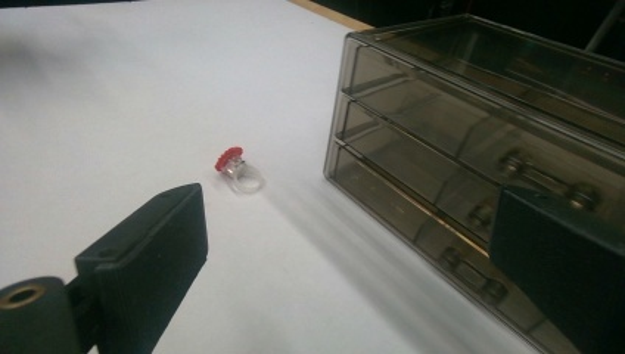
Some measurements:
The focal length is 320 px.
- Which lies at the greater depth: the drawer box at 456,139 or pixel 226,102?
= pixel 226,102
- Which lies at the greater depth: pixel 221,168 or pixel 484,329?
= pixel 221,168
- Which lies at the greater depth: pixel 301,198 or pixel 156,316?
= pixel 301,198
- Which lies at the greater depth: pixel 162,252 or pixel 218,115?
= pixel 218,115
